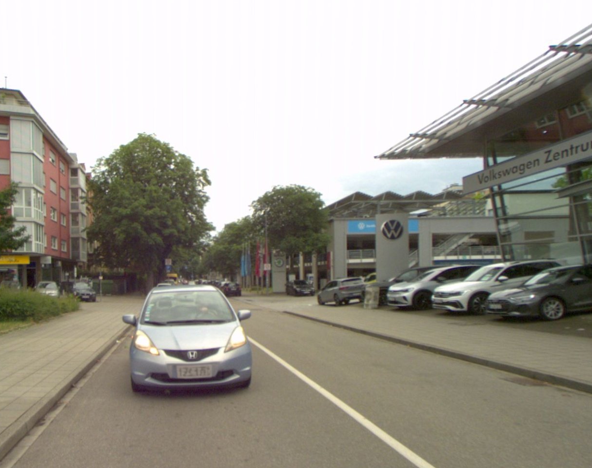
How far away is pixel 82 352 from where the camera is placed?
29.4 ft

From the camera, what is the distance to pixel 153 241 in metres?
37.5

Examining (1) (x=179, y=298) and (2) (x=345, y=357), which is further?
(2) (x=345, y=357)

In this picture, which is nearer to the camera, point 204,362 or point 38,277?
point 204,362

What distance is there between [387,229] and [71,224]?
120ft

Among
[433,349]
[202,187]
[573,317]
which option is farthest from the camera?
[202,187]

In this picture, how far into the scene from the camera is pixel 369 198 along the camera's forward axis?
49522 millimetres

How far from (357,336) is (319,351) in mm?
3469

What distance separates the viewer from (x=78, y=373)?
694 cm

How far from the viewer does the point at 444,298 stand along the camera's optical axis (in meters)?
17.2

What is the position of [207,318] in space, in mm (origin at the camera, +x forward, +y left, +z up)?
(7467, 1563, -1437)

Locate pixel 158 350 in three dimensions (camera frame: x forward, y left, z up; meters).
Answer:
(5.70, 1.89, -1.59)

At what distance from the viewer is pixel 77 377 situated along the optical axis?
6.66 meters

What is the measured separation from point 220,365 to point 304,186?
140 feet

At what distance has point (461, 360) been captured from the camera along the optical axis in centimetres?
944

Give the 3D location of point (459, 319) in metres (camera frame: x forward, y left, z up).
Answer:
(16.89, -5.24, -2.99)

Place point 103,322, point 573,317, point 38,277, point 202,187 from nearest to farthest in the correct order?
1. point 573,317
2. point 103,322
3. point 38,277
4. point 202,187

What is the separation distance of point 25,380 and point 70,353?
9.35ft

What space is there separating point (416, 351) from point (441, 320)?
6.60 meters

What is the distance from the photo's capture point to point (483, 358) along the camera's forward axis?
9.76 m

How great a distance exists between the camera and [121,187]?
3887cm

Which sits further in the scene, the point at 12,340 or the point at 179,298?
the point at 12,340

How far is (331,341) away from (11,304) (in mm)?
11034
